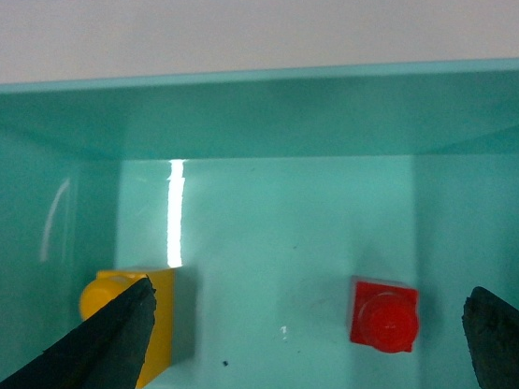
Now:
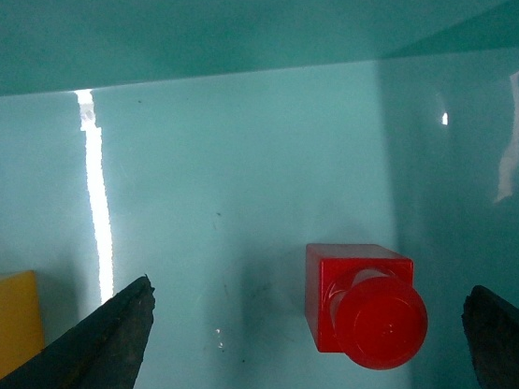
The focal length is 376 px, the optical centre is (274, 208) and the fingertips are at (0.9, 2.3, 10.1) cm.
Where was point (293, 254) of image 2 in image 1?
[342, 281]
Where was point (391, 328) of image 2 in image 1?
[395, 325]
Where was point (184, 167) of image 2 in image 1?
[275, 215]
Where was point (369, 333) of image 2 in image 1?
[380, 327]
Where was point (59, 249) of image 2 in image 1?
[191, 257]
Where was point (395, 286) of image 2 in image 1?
[402, 302]
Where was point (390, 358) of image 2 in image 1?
[393, 343]
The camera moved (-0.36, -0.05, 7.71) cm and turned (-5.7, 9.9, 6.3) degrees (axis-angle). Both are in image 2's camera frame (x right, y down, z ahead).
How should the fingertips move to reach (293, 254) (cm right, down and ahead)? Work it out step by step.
In image 1: (342, 281)
Lens distortion: small
With the camera's turn undone = (342, 281) rotated by (5.7, -9.9, -6.3) degrees = (281, 238)
Parallax in y = 238 − 254 = -16 px
Pixels from centre = 238 − 208 = 30 px
Depth = (focal length × move down − pixels from centre × move ahead) ÷ parallax = (376 × (-0.05) − 30 × 7.71) ÷ (-16) = (-18.8 − 231.3) ÷ (-16) = -250.1 ÷ (-16) = 15.6 cm
Right of the camera = (x − centre x) × depth ÷ focal length = (293 − 274) × 15.6 ÷ 376 = 0.8 cm
Down from the camera = (y − centre y) × depth ÷ focal length = (254 − 208) × 15.6 ÷ 376 = 1.9 cm
From the fingertips = (right, down, depth) − fingertips = (0.8, 1.9, 15.6) − (0.9, 2.3, 10.1) = (-0.1, -0.4, 5.5) cm
Between the fingers? no
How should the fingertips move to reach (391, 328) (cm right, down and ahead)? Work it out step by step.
In image 1: (395, 325)
Lens distortion: small
With the camera's turn undone = (395, 325) rotated by (5.7, -9.9, -6.3) degrees = (334, 272)
Parallax in x = 334 − 391 = -57 px
Pixels from centre = 334 − 274 = 60 px
Depth = (focal length × move right − pixels from centre × move ahead) ÷ parallax = (376 × (-0.36) − 60 × 7.71) ÷ (-57) = (-135.36 − 462.6) ÷ (-57) = -597.96 ÷ (-57) = 10.5 cm
Right of the camera = (x − centre x) × depth ÷ focal length = (391 − 274) × 10.5 ÷ 376 = 3.3 cm
Down from the camera = (y − centre y) × depth ÷ focal length = (328 − 208) × 10.5 ÷ 376 = 3.4 cm
From the fingertips = (right, down, depth) − fingertips = (3.3, 3.4, 10.5) − (0.9, 2.3, 10.1) = (2.4, 1.1, 0.4) cm
Between the fingers? maybe
